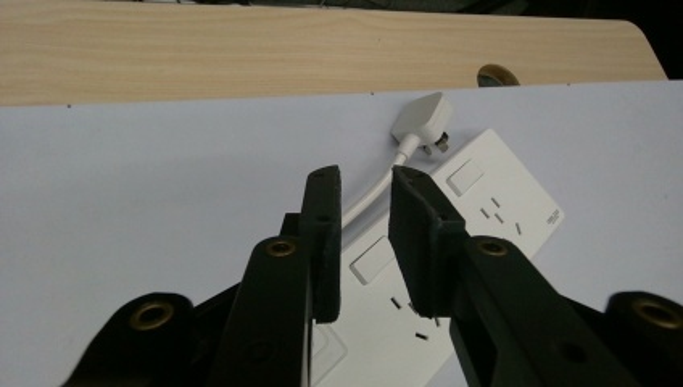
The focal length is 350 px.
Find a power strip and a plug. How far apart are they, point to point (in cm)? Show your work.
Power strip: pixel (385, 347), depth ≈ 18.9 cm
Plug: pixel (422, 118), depth ≈ 23.6 cm
Gap in the image plane ≈ 13.8 cm
Depth gap = 23.6 - 18.9 = 4.7 cm
Distance = sqrt(gap in the image plane^2 + depth gap^2) = sqrt(13.8^2 + 4.7^2) = 14.6 cm
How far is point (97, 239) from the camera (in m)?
0.191
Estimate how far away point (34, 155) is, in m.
0.196
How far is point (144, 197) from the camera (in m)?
0.204
